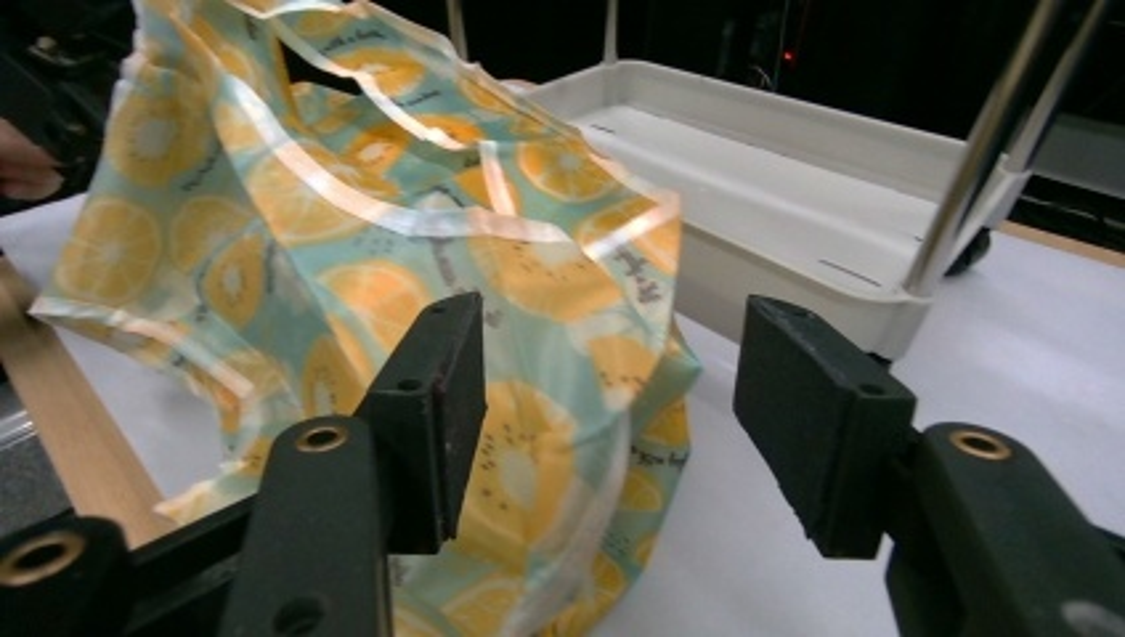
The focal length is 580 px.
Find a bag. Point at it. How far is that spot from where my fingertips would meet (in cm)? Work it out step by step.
Where the fingertips would meet: at (607, 352), depth ≈ 11.2 cm
Bag: at (237, 309), depth ≈ 25.1 cm
Forward = object depth − fingertip depth = 25.1 − 11.2 = 13.9 cm
Right of the fingertips ≈ -15.1 cm
Down from the fingertips ≈ -1.0 cm
Straight-line distance = √(forward² + right² + down²) = √(13.9² + (-15.1)² + (-1.0)²) = 20.5 cm
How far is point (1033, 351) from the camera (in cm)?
32.4
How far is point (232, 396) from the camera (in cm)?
24.8
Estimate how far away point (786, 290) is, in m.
0.270
